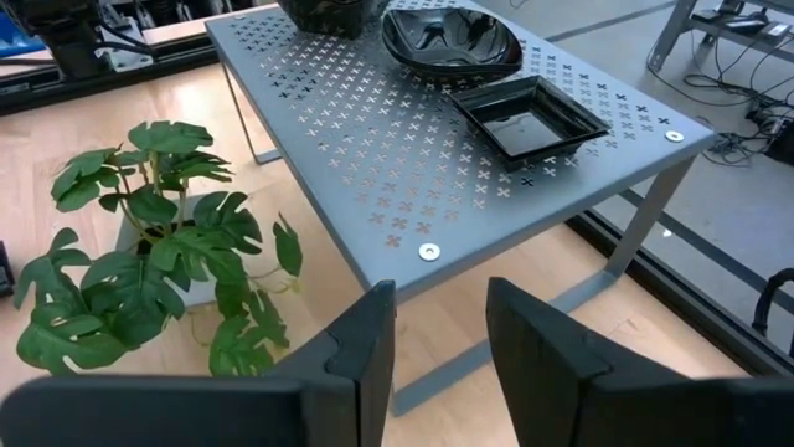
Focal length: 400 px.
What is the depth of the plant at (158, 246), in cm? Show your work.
Actual size ≈ 14.0 cm
Endpoints: (158, 334), (160, 121)
Size in the image = √((160 - 158)² + (334 - 121)²) = 213 px
Distance from the camera = focal length × actual size / size in the image = 400 × 14.0 / 213 = 26.3 cm
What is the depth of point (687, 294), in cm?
32.2
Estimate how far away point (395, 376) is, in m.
0.296
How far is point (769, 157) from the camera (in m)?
1.788
